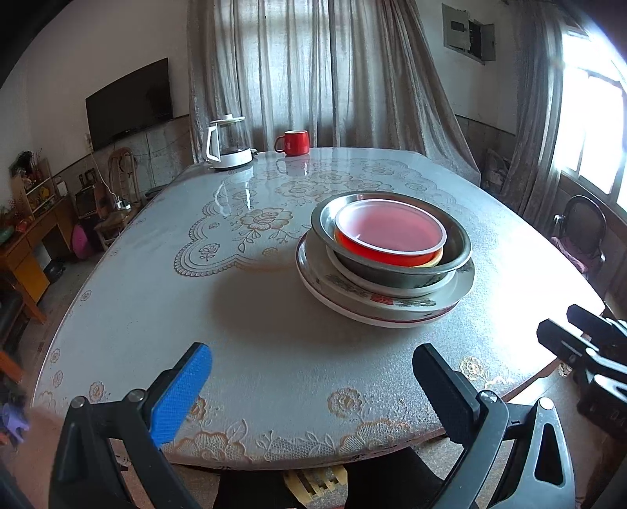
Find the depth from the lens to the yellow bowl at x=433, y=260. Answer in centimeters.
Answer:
About 19.7 cm
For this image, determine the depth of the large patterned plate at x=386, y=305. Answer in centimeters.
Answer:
About 19.4 cm
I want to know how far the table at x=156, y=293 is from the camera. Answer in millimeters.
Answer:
About 267 mm
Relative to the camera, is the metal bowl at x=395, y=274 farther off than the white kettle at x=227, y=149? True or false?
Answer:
False
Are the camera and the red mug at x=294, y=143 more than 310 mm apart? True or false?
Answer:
True
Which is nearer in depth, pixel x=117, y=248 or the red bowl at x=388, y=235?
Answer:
The red bowl at x=388, y=235
